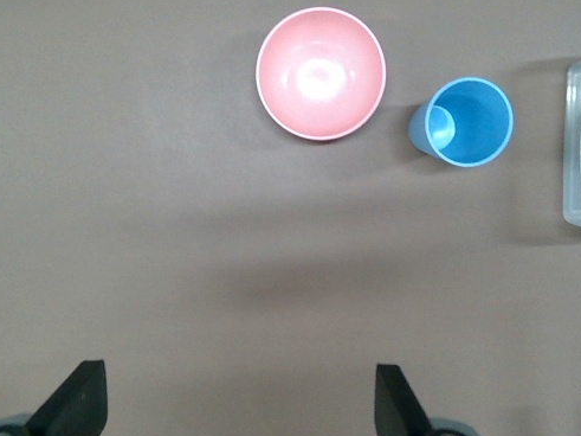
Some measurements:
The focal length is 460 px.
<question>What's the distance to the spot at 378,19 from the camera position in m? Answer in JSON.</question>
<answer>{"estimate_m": 0.517}</answer>
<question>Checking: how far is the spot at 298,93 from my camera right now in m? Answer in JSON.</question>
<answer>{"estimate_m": 0.515}</answer>
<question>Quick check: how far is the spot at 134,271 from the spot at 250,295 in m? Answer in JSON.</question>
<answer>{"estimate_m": 0.143}</answer>
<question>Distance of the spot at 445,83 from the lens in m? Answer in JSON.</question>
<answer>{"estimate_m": 0.529}</answer>
